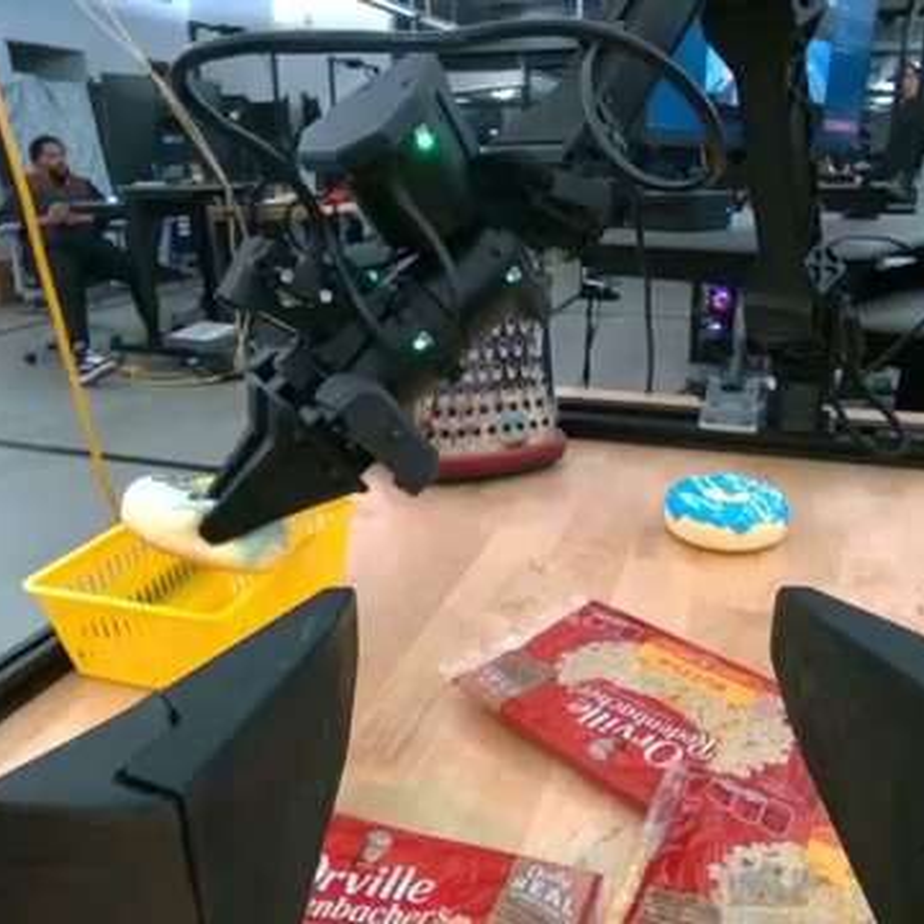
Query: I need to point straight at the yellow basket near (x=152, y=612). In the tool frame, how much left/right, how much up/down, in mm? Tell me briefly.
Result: Go 160 millimetres to the left and 130 millimetres down.
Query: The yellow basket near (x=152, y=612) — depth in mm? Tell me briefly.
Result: The yellow basket sits about 369 millimetres away.
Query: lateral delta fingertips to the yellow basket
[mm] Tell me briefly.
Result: Just about 160 millimetres to the left.
